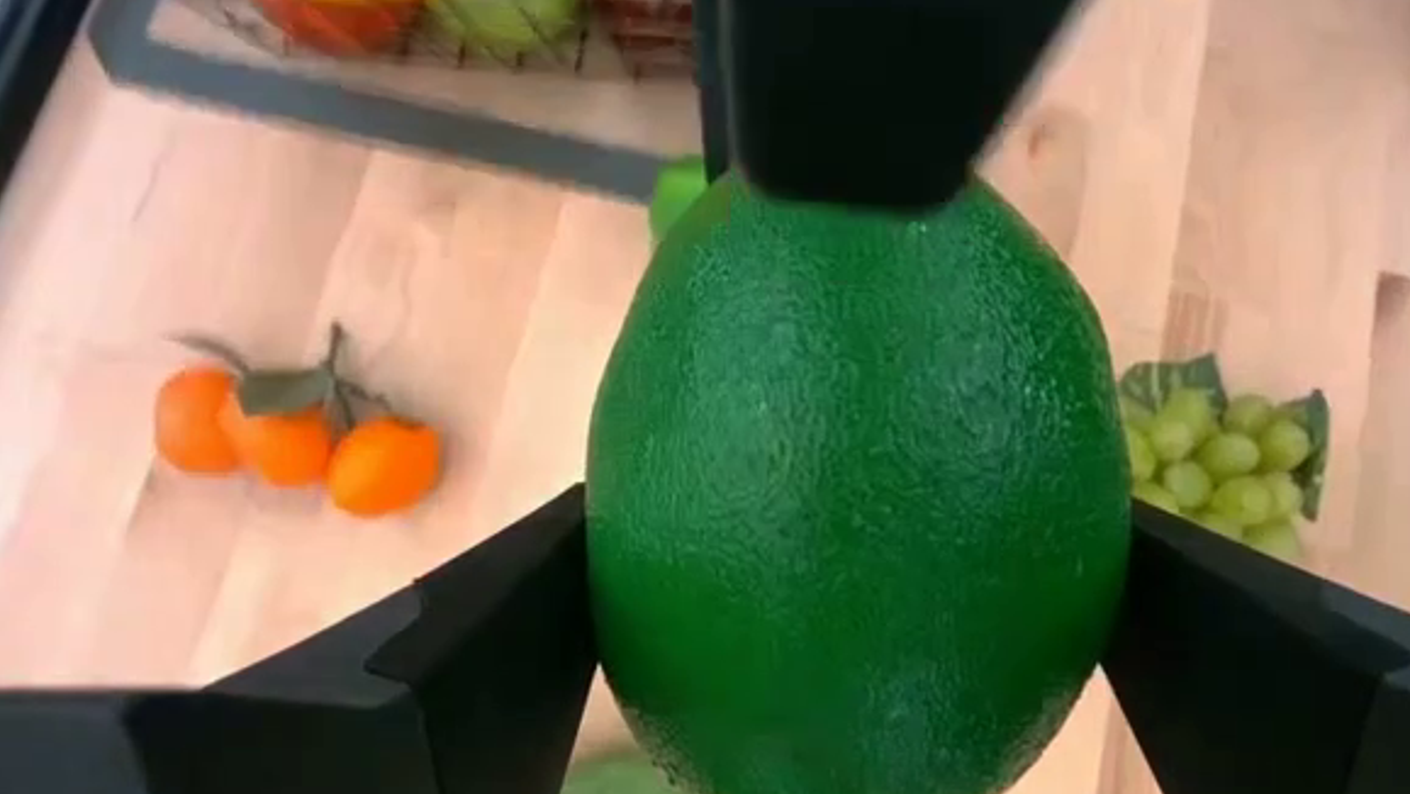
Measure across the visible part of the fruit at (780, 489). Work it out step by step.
Real size ≈ 5.7 cm
Edges: (588, 489), (1126, 489)
Size in the image = 1126 - 588 = 538 px
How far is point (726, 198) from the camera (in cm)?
8.5
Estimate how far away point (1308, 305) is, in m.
0.36
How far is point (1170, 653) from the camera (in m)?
0.08
